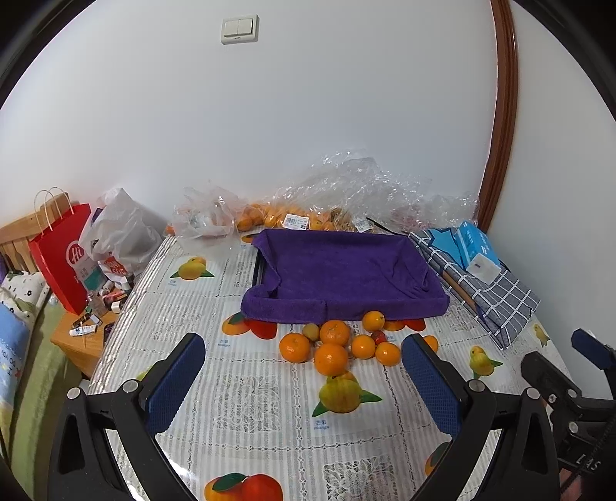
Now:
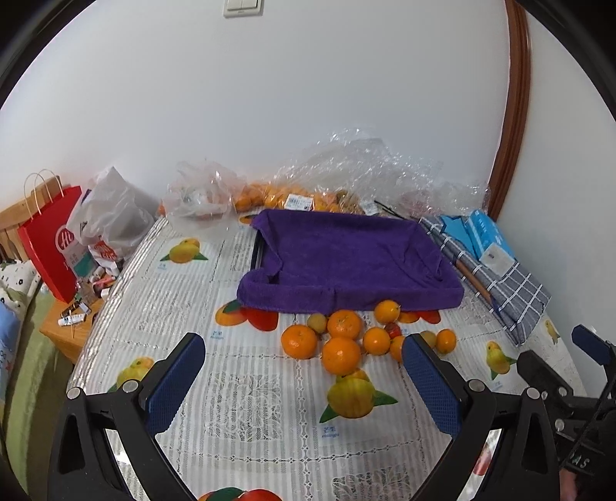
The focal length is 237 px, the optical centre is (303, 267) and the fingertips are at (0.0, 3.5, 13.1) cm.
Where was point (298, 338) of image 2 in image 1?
[294, 344]
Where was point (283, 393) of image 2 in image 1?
[281, 391]
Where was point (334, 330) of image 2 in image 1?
[325, 337]
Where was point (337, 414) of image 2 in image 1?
[327, 410]
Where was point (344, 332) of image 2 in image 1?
[334, 339]
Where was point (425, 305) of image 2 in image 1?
[411, 314]
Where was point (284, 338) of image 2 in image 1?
[281, 345]
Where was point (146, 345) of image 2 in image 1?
[161, 352]
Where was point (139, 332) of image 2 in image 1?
[154, 341]
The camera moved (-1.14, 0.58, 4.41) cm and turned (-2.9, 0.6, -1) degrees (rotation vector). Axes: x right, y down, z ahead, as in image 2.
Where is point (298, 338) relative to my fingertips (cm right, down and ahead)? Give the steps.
Same point in image 1: (294, 344)
Lens distortion: small
Without the rotation = (294, 344) rotated by (2.9, -0.6, 1) degrees = (290, 331)
Parallax in x = 290 - 298 = -8 px, too small to triangulate
Depth ≈ 24.9 cm
Right of the camera ≈ -0.6 cm
Down from the camera ≈ 7.6 cm
Offset = (right, down, depth) - fingertips = (-0.6, 7.6, 24.9) - (0.0, 3.5, 13.1) = (-0.6, 4.1, 11.8) cm
Between the fingers? no
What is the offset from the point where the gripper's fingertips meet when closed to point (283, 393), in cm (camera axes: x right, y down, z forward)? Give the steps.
Same point in image 1: (281, 391)
Lens distortion: too large to triangulate
Depth ≈ 22.3 cm
Right of the camera ≈ -2.1 cm
Down from the camera ≈ 13.1 cm
Offset = (right, down, depth) - fingertips = (-2.1, 13.1, 22.3) - (0.0, 3.5, 13.1) = (-2.1, 9.6, 9.2) cm
Between the fingers? no
